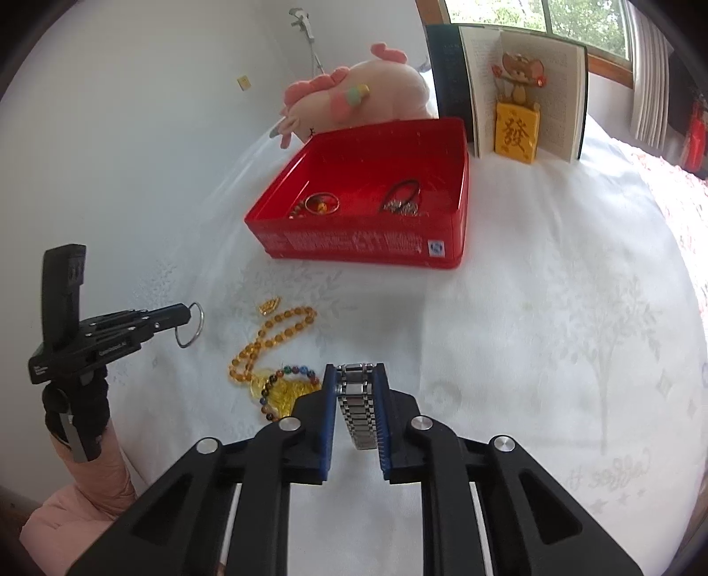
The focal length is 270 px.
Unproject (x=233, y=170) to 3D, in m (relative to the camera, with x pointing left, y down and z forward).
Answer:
(0.321, -0.352, 0.621)

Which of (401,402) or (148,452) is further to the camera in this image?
(148,452)

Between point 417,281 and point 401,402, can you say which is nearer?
point 401,402

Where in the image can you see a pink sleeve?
(80, 509)

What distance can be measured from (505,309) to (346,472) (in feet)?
0.633

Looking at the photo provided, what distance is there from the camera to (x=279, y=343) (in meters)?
0.272

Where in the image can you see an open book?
[564, 96]

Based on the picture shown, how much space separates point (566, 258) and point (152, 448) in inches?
21.28

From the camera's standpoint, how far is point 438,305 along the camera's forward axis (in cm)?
24.0

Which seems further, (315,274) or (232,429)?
(315,274)

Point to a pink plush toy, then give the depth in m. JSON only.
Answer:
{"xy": [354, 102], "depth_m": 0.369}

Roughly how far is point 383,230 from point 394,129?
0.757 ft

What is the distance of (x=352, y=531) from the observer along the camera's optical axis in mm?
153

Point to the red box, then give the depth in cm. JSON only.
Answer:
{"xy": [367, 247], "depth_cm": 27.0}

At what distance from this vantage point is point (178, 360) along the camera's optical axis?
309 mm

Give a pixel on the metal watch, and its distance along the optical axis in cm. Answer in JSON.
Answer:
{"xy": [356, 412], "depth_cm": 11.1}

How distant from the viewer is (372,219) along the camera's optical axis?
0.767 feet

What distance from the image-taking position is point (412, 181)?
34.4cm

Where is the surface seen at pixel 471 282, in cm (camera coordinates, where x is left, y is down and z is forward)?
(-11.3, -1.9, 24.0)

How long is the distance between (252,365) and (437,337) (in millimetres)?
187

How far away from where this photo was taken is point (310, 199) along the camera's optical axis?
38.0 cm

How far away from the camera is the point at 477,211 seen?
0.939ft

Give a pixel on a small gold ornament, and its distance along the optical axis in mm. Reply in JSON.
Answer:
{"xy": [270, 306], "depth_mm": 300}
